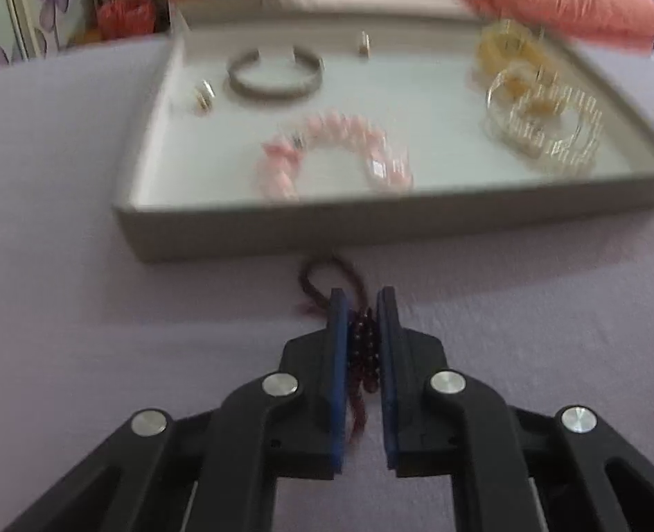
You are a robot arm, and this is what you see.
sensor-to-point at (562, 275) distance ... 19 cm.
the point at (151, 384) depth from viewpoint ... 15 cm.
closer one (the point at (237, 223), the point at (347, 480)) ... The point at (347, 480).
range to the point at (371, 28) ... 30 cm.
